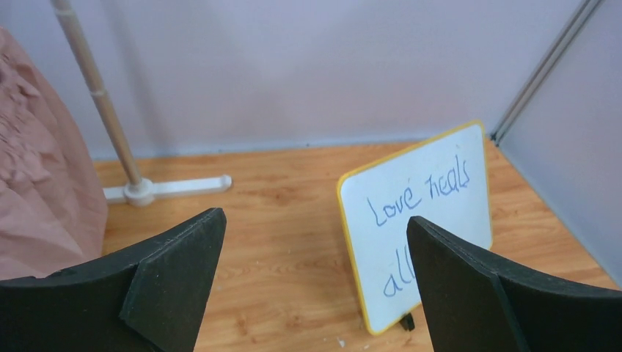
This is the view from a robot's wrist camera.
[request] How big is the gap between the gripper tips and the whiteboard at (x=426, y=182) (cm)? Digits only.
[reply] 42.2
